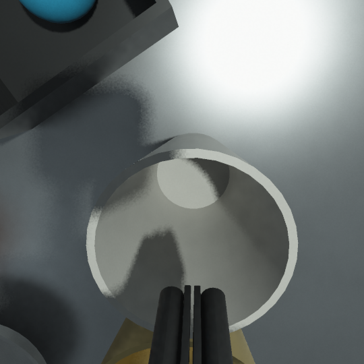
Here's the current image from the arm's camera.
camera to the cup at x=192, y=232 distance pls Estimated at 7.7 inches.
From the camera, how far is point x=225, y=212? Estimated at 7.8 inches.
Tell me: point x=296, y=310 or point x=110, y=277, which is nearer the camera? It looks like point x=110, y=277 is nearer.
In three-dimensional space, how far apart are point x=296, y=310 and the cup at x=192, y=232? It's about 4.5 inches.
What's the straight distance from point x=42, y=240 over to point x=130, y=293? It comes to 5.1 inches.
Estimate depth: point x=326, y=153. 8.3 inches from the camera.
